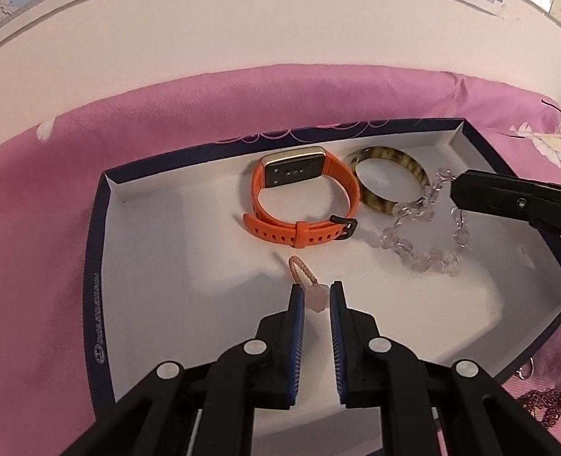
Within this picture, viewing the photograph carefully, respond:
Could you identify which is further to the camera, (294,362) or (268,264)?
(268,264)

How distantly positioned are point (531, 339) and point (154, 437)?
21.1cm

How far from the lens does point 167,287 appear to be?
0.478 ft

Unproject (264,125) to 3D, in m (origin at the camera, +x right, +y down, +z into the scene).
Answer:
(-0.015, -0.089, 0.236)

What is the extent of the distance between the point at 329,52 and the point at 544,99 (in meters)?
0.430

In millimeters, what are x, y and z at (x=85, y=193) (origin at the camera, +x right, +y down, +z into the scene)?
(-164, -27, 196)

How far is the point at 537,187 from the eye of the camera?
8.6 cm

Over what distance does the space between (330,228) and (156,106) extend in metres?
0.171

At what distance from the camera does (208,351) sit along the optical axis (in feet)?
0.421

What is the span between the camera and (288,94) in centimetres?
22.3

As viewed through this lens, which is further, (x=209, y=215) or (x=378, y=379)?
(x=209, y=215)

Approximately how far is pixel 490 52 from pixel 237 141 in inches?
13.37

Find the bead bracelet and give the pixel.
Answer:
[423,257]

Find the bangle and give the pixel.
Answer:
(389, 184)

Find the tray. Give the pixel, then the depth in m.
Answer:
(100, 291), 0.124 m

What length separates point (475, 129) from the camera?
0.198 m

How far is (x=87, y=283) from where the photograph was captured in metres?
0.117

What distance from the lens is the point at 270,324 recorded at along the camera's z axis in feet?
0.319

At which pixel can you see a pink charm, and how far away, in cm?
(316,296), 14.1 cm

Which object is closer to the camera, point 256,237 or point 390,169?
point 256,237

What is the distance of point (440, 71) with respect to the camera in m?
0.253
